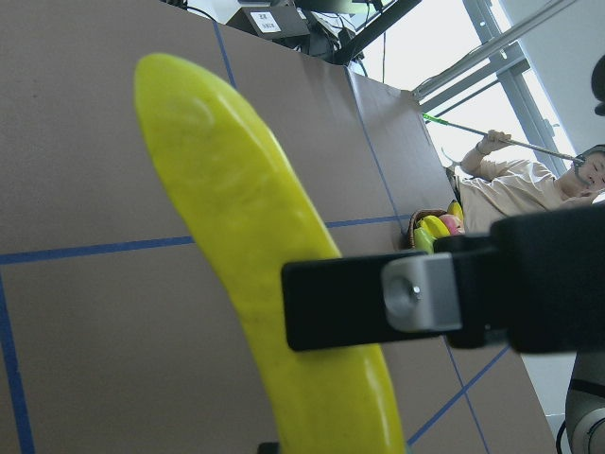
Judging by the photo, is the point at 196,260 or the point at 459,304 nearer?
the point at 459,304

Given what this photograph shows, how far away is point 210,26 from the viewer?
2.515 ft

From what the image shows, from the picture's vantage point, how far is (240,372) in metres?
0.56

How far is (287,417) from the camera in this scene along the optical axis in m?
0.12

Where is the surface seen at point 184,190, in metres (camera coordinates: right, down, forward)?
(-0.032, -0.010, 0.119)

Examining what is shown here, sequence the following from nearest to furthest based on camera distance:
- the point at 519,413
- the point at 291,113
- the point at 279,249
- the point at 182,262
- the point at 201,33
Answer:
the point at 279,249 < the point at 182,262 < the point at 201,33 < the point at 291,113 < the point at 519,413

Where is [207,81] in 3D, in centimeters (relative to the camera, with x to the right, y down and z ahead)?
(-2.6, -4.0, 12.1)

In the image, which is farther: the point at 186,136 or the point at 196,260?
the point at 196,260

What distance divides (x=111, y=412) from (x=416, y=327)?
431 millimetres

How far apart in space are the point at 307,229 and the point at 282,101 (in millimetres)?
769

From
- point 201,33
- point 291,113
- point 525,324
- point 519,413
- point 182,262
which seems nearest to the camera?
point 525,324

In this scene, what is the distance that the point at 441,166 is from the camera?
1338 mm

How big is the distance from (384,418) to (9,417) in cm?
39.2

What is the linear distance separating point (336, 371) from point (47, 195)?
0.45 meters

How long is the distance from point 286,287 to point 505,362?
48.36 inches

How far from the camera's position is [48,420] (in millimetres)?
393

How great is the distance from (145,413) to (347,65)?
3.436 feet

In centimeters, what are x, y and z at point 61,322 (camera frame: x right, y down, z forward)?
(-23.6, 9.1, 43.0)

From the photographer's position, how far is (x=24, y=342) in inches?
15.77

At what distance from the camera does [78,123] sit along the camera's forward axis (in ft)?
1.71

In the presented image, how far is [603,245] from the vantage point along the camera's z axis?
0.08m

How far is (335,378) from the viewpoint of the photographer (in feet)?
0.38

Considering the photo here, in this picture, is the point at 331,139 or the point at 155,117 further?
the point at 331,139
